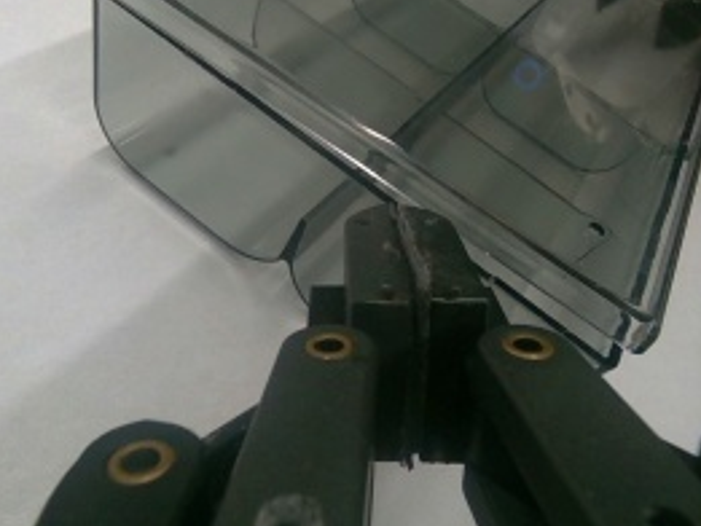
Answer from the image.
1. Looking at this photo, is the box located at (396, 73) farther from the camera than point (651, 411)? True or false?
true
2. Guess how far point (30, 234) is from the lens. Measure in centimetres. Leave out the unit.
12
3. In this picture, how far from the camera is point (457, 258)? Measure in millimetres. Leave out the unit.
87
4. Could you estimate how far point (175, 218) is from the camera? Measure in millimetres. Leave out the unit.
141
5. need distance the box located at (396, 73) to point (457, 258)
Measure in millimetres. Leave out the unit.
133
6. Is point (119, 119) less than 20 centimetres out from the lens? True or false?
true
